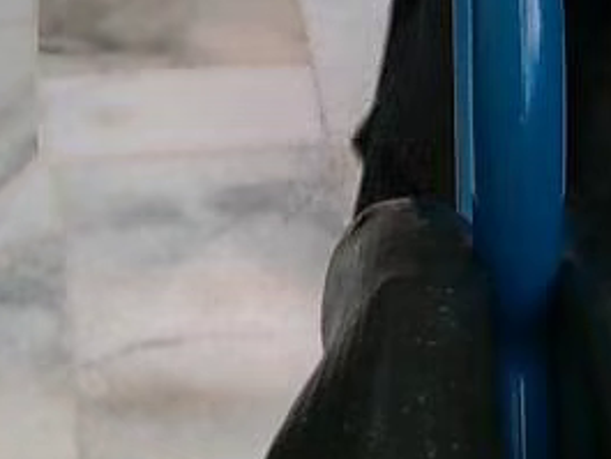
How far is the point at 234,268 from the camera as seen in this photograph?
36.38 inches

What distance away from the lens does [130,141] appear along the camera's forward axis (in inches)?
39.63

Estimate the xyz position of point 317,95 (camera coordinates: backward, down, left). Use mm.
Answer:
(-1014, -144, -15)

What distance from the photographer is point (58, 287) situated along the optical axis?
3.065ft

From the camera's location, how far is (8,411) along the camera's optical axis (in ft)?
2.884

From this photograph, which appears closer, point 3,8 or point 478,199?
point 478,199

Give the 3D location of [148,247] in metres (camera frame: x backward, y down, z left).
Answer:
(-0.944, 0.017, 0.148)

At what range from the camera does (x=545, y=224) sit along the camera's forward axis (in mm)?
80

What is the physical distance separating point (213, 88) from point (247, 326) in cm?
28.2

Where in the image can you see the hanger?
[510,84]

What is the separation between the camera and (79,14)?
3.608 ft

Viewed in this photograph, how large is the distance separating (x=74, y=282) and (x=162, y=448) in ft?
0.623

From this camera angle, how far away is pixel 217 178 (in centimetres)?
97.4

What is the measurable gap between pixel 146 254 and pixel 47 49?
29.4cm

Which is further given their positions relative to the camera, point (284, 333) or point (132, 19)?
point (132, 19)

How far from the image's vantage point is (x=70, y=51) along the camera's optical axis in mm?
1074

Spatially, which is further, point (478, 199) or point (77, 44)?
point (77, 44)
